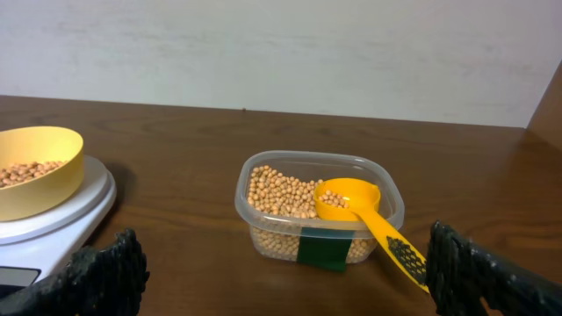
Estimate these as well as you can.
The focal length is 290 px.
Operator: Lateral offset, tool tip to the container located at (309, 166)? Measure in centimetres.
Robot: Roughly 3.5 cm right for the container located at (309, 166).
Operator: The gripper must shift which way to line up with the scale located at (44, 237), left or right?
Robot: I'm going with left.
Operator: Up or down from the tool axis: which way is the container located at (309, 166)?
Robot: In the gripper's own frame, the vertical direction toward the container located at (309, 166) is down.
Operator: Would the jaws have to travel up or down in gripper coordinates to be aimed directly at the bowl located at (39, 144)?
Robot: In the end effector's frame, the vertical direction toward the bowl located at (39, 144) is down.
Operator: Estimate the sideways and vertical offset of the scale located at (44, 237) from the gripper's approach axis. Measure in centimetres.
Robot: To center the scale located at (44, 237) on the tool axis, the gripper moves 22.1 cm left and 10.9 cm down.
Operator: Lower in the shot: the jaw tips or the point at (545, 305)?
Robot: In the shot, the point at (545, 305) appears lower than the jaw tips.
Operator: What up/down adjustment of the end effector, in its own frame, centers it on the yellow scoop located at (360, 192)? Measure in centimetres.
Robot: The gripper's vertical error to the yellow scoop located at (360, 192), expressed in its own frame, is 8.7 cm down.
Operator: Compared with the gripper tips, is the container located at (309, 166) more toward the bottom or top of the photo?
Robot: The container located at (309, 166) is nearer the top of the photo than the gripper tips.
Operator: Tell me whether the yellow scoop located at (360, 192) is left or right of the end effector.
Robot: For the yellow scoop located at (360, 192), it's right.
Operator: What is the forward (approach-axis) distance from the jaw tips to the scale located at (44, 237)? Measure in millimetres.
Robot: The scale located at (44, 237) is 137 mm ahead.
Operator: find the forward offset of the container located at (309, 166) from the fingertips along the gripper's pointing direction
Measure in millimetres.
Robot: Roughly 226 mm.
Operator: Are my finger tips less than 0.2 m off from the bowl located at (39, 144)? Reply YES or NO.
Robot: NO
